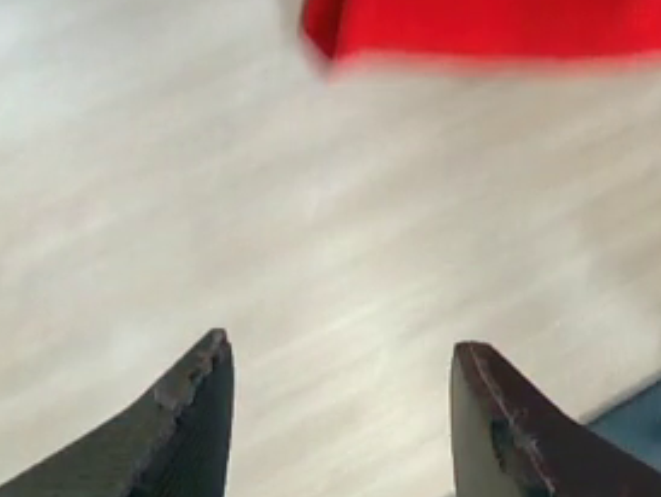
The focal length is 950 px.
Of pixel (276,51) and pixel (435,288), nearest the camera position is pixel (276,51).
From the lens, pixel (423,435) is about 40.4cm away.
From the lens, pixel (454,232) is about 35.1cm away.
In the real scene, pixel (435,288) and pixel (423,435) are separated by 7.8cm, point to point.
